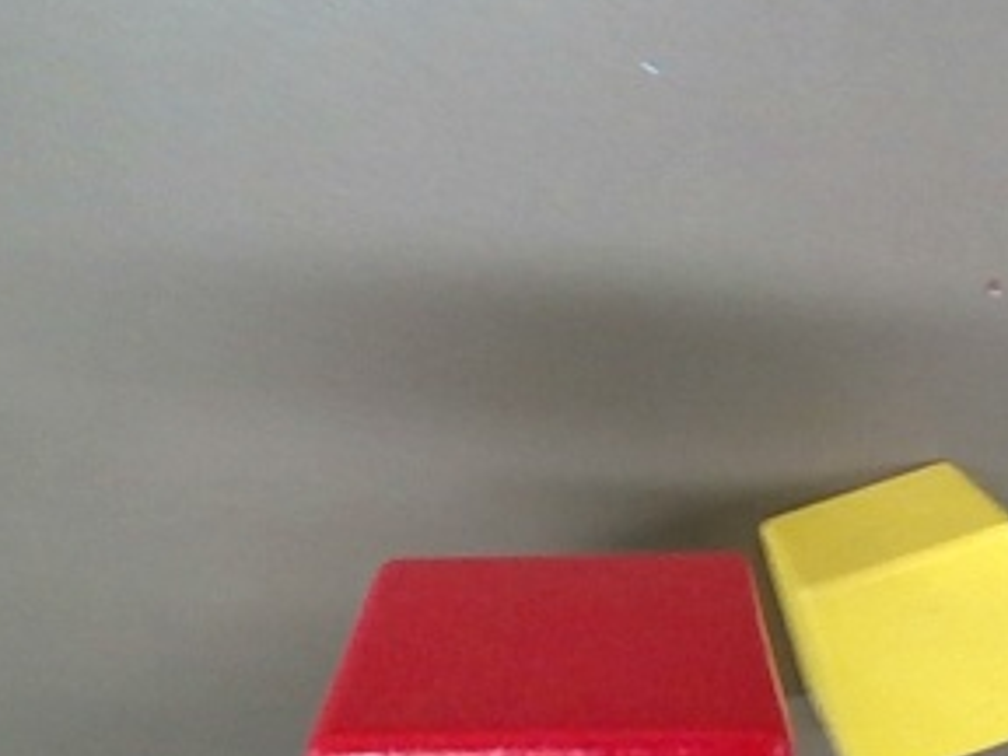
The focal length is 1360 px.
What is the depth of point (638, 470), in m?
0.32
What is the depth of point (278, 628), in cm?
32.3
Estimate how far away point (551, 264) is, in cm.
30.9
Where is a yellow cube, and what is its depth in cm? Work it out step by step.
Position in the image: (904, 575)
Endpoints: (874, 488), (962, 753)
Apparent size = sqrt((962 - 874)**2 + (753 - 488)**2) = 279 px
Real size ~ 6.2 cm
Distance from the camera = focal length * real size / apparent size = 1360 * 6.2 / 279 = 30.2 cm
